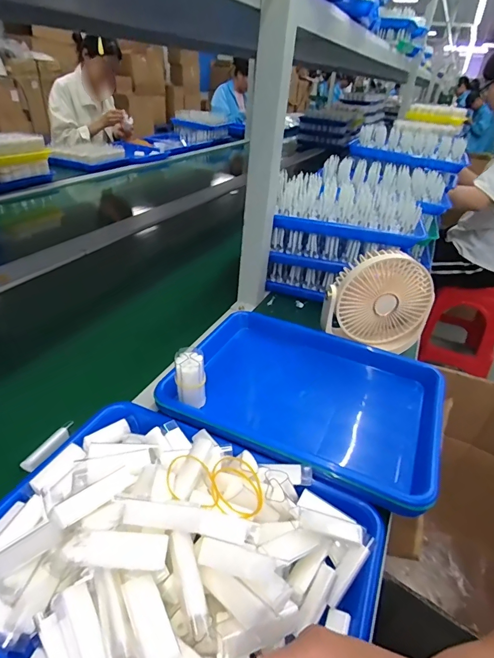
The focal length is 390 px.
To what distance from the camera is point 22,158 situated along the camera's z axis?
4.000 feet

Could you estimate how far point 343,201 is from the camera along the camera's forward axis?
0.745 m

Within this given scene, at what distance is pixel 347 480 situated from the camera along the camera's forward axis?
1.302 ft

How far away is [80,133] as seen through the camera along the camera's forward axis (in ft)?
5.948

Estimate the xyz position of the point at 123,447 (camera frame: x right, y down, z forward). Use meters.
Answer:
(-0.118, 0.113, 0.370)

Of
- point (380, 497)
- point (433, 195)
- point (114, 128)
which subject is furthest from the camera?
point (114, 128)

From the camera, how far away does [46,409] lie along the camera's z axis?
0.715 meters

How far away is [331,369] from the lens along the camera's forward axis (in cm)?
61.6

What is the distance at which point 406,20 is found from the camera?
1.373m

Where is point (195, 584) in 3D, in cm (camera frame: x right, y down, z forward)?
(-3.6, 18.1, 27.4)

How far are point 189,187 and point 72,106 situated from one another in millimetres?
781

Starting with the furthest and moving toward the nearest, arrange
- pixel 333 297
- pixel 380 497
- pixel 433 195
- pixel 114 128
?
1. pixel 114 128
2. pixel 433 195
3. pixel 333 297
4. pixel 380 497

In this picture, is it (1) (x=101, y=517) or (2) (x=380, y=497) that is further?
(2) (x=380, y=497)

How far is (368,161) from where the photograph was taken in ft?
3.413

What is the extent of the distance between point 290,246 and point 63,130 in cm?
160.1

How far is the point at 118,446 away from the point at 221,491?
0.358 ft

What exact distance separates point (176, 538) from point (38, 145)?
1.383m

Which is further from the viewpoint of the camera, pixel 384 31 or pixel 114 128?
pixel 114 128

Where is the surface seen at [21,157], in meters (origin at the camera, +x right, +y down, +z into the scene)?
(-0.710, -0.541, 1.219)

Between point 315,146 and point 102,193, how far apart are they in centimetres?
129.6

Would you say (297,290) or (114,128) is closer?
(297,290)

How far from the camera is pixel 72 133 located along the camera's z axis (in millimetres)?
1806

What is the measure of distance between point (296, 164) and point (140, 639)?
2.677 metres
